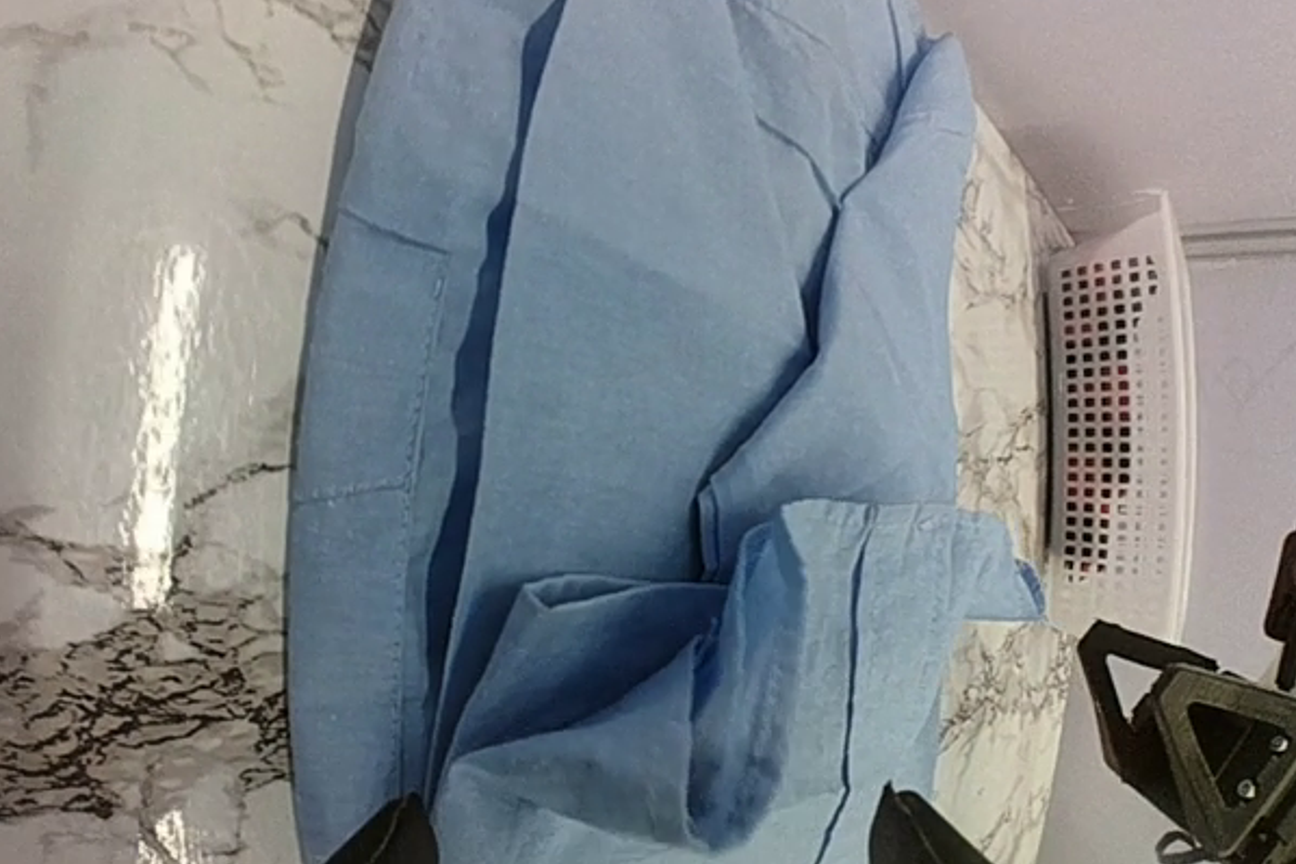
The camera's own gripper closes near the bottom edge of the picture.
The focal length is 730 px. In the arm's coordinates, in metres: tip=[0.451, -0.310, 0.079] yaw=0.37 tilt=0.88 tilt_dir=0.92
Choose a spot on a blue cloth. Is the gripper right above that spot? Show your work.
Blue cloth: at (629, 312)
Where the gripper would land: (444, 730)
Gap right in the image ≈ 0.047 m
Gap up in the image ≈ 0.085 m
Image right, in the arm's axes = (cos(yaw), sin(yaw)) = (cos(0.37), sin(0.37)) = (0.932, 0.362)
Image up, in the arm's axes = (-sin(yaw), cos(yaw)) = (-0.362, 0.932)
Move = gap right × image right + gap up × image up = 0.047 × (0.932, 0.362) + 0.085 × (-0.362, 0.932) = (0.013, 0.096) m
New position = tip + move = (0.451, -0.310) + (0.013, 0.096) = (0.464, -0.214) m
Length of the move = √(0.013² + 0.096²) = 0.097 m
Lined up (within 0.02 m)? 0.097 ≥ 0.02, so no
